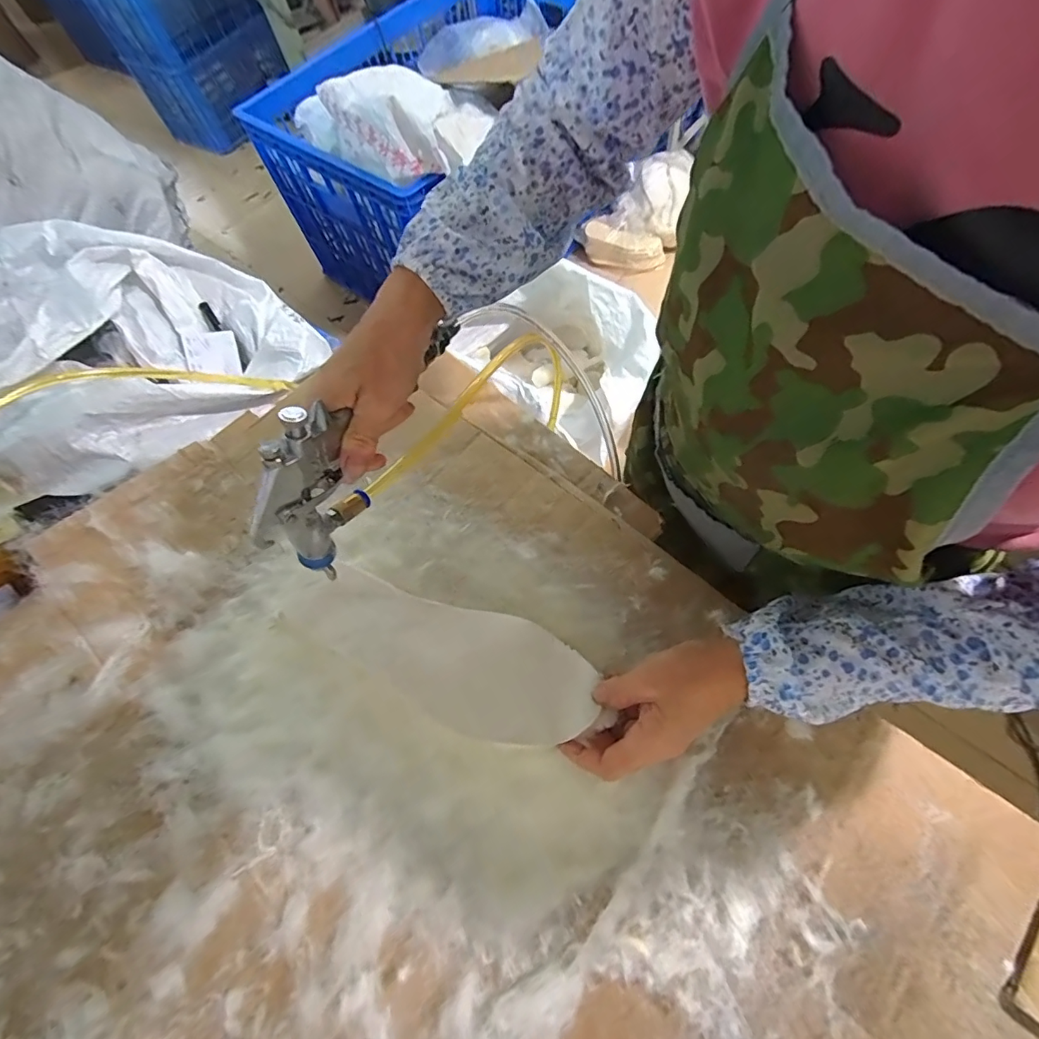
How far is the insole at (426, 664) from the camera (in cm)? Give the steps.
Opposite edges: (286, 615), (604, 711)
Real size ~ 26.7 cm
Apparent size = sqrt((604 - 286)**2 + (711 - 615)**2) = 332 px
Focal length ~ 490 px
Depth = focal length * real size / apparent size = 490 * 26.7 / 332 = 39.4 cm
